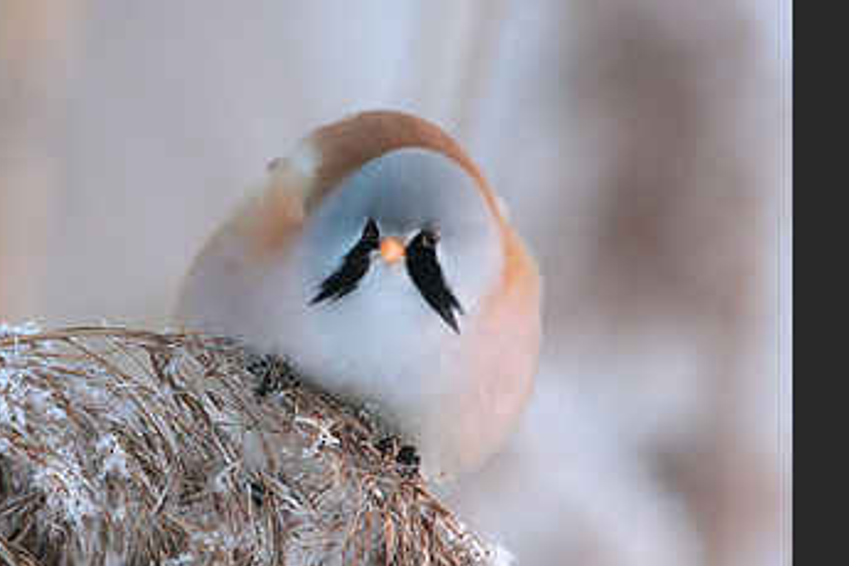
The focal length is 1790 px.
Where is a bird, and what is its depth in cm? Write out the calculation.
Pixel: (382, 284)
Opposite edges: (259, 185), (525, 397)
Apparent span = sqrt((525 - 259)**2 + (397 - 185)**2) = 340 px
True span ~ 5.8 cm
Depth = focal length * true span / apparent span = 1790 * 5.8 / 340 = 30.5 cm
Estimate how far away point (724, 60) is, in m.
0.395
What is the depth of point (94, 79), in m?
0.407
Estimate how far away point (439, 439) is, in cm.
31.8
